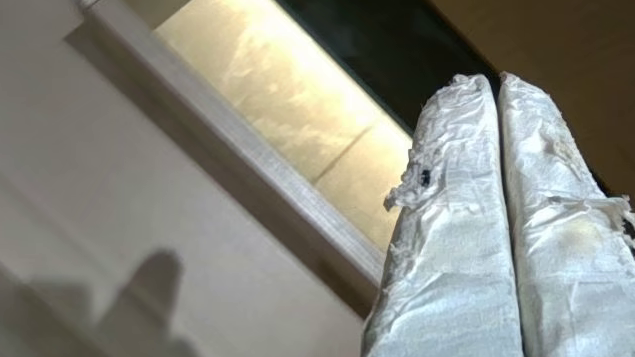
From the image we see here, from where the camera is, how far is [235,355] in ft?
1.787

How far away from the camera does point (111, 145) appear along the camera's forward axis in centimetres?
54.6

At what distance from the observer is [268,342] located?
0.550 m

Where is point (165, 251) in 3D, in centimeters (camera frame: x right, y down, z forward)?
(-11.4, 5.6, 54.4)

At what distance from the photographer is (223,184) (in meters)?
0.556

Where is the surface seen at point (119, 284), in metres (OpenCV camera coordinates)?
(-0.145, 0.079, 0.536)

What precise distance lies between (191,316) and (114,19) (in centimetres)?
23.3

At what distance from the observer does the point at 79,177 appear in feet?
1.770

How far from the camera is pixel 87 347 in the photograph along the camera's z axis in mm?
524

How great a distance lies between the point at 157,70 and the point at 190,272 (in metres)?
0.173

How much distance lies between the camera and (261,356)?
0.548m

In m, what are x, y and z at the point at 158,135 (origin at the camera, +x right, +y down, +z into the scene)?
(-0.123, -0.036, 0.553)

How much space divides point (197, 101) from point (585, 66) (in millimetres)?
252

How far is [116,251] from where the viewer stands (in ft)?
1.765

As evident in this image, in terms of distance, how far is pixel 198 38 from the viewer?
0.600 m

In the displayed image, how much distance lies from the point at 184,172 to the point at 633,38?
371 millimetres

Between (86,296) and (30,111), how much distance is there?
14.7 cm

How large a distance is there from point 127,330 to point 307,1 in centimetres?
32.4
